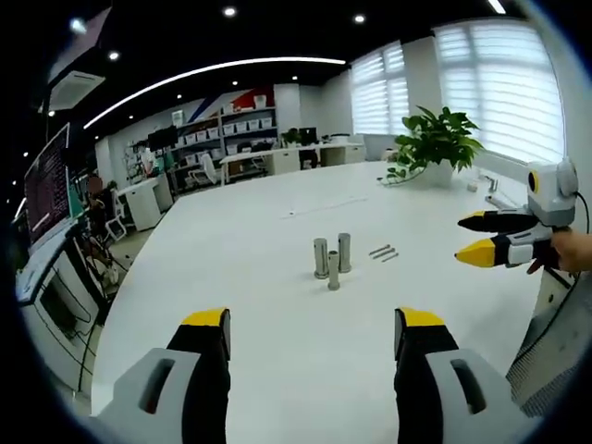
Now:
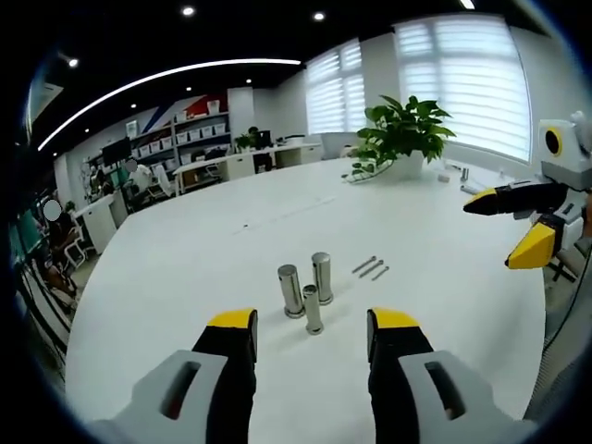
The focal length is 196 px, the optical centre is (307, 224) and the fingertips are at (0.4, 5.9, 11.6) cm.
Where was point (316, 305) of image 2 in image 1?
[336, 269]
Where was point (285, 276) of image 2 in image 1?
[318, 245]
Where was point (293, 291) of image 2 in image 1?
[322, 259]
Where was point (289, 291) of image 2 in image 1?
[320, 258]
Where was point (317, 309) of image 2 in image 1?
[336, 272]
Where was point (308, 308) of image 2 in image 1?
[331, 270]
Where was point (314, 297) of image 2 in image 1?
[335, 260]
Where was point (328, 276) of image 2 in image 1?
[348, 250]
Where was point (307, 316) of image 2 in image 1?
[329, 277]
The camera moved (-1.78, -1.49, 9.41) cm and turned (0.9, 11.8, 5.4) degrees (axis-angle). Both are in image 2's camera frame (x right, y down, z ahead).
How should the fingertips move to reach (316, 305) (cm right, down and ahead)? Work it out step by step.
In image 1: (336, 269)
Lens distortion: too large to triangulate
Depth by eye ~ 17.0 cm
Right of the camera ~ 0.9 cm
Down from the camera ~ 7.4 cm
Offset = (right, down, depth) - fingertips = (0.9, 7.4, 17.0) - (0.4, 5.9, 11.6) = (0.5, 1.5, 5.4) cm
If I closed now, would that point be between the fingertips? no
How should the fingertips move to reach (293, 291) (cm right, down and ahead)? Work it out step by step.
In image 1: (322, 259)
Lens distortion: too large to triangulate
Depth by eye ~ 19.3 cm
Right of the camera ~ -1.4 cm
Down from the camera ~ 6.9 cm
Offset = (right, down, depth) - fingertips = (-1.4, 6.9, 19.3) - (0.4, 5.9, 11.6) = (-1.8, 1.0, 7.7) cm
If I closed now, would that point be between the fingertips? no
